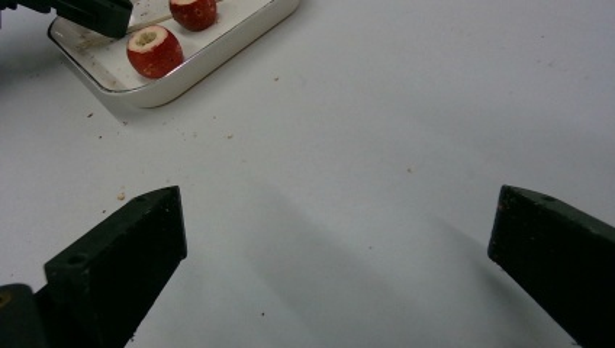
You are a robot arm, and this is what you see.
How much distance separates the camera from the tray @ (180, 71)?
0.169 meters
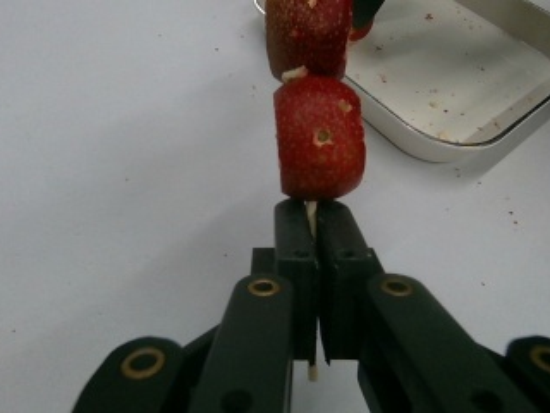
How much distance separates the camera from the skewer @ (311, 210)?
0.094 meters
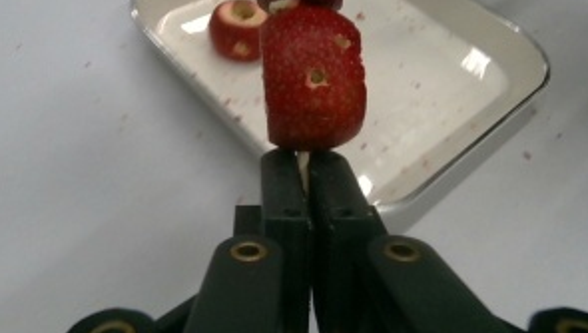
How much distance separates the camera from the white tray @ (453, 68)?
0.216 meters
